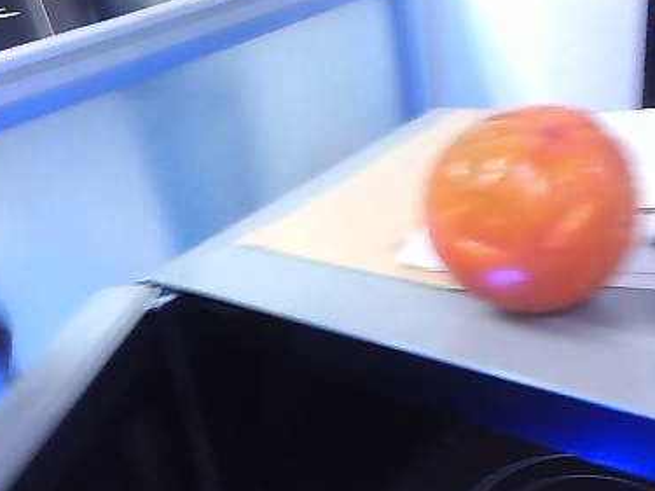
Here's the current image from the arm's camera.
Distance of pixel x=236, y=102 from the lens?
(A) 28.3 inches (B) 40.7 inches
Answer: A
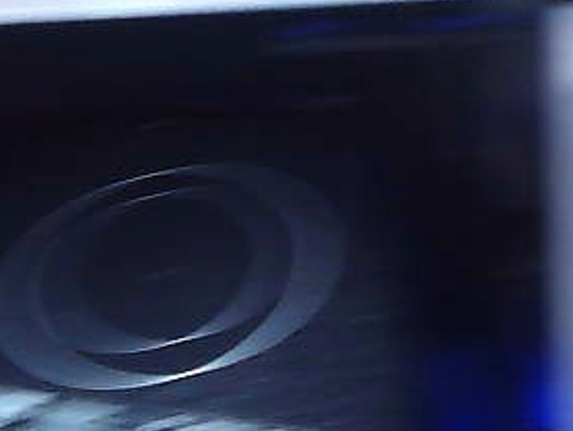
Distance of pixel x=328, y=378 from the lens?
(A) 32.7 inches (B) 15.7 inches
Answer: B
